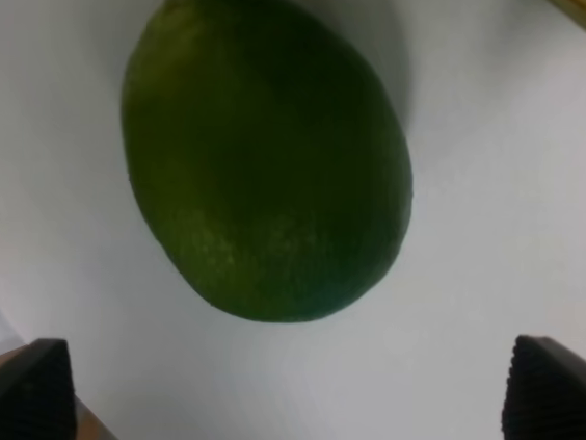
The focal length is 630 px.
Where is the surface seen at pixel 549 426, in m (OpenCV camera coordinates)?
(0.041, 0.033, 0.103)

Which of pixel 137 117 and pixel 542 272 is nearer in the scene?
pixel 137 117

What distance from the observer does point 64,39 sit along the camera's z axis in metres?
0.183

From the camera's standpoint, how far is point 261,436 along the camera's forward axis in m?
0.266

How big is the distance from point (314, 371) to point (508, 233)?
3.58 inches

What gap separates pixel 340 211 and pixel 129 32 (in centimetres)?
8.7

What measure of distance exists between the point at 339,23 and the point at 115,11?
0.062 metres

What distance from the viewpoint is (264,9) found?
137mm

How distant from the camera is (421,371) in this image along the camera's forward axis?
0.233 metres

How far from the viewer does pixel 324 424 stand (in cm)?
25.5

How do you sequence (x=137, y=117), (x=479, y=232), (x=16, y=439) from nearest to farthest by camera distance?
(x=16, y=439) < (x=137, y=117) < (x=479, y=232)

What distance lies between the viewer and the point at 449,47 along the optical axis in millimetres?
171

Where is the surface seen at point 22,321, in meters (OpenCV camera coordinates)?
(-0.105, 0.040, 0.246)

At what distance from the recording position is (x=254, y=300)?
0.476 feet

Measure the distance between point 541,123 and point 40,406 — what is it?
14.4 centimetres

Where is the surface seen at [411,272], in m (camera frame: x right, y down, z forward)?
(0.039, 0.017, 0.210)

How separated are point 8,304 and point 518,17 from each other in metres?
0.202

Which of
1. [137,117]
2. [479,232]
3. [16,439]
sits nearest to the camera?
[16,439]

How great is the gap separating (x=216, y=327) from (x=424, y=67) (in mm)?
122

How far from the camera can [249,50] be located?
133mm

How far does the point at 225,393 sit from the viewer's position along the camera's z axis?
0.837 ft

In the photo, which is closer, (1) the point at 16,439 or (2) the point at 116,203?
(1) the point at 16,439

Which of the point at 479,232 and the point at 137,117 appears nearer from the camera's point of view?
the point at 137,117
